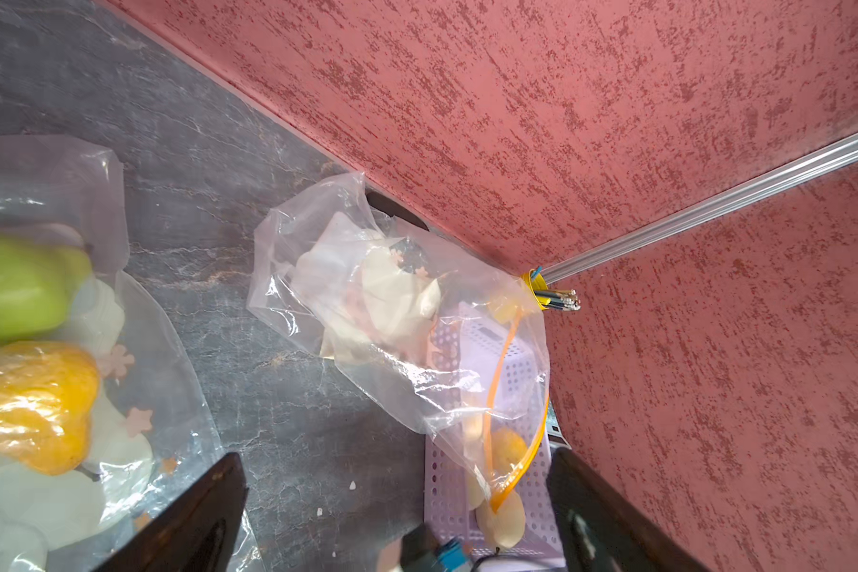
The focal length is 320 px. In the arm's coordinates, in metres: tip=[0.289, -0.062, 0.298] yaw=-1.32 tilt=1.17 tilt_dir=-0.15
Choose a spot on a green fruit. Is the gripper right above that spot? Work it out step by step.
Green fruit: pixel (24, 269)
Where the gripper would land: (169, 484)
Gap right in the picture ≈ -0.138 m
Gap up in the picture ≈ 0.122 m
Picture right, in the arm's axes = (cos(yaw), sin(yaw)) = (cos(-1.32), sin(-1.32)) = (0.248, -0.969)
Picture up, in the arm's axes = (-sin(yaw), cos(yaw)) = (0.969, 0.248)
Move = gap right × picture right + gap up × picture up = -0.138 × (0.248, -0.969) + 0.122 × (0.969, 0.248) = (0.084, 0.164) m
Goal = tip + move = (0.289, -0.062) + (0.084, 0.164) = (0.373, 0.102) m
Length of the move = √(0.084² + 0.164²) = 0.184 m
Lined up (within 0.02 m)? 0.184 ≥ 0.02, so no
